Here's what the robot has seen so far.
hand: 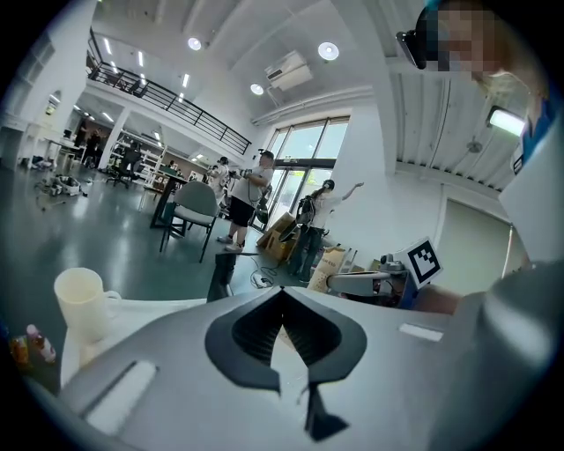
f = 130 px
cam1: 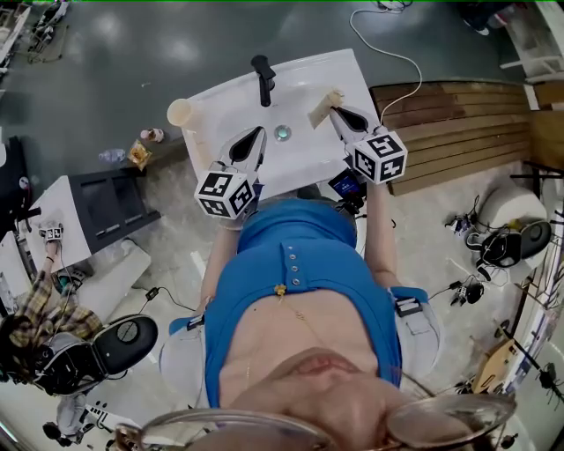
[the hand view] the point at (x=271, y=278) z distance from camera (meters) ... 1.63
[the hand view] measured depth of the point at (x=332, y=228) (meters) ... 2.65
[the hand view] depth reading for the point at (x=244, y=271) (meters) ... 1.51
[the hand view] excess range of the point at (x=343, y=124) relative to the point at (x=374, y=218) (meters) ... 1.19
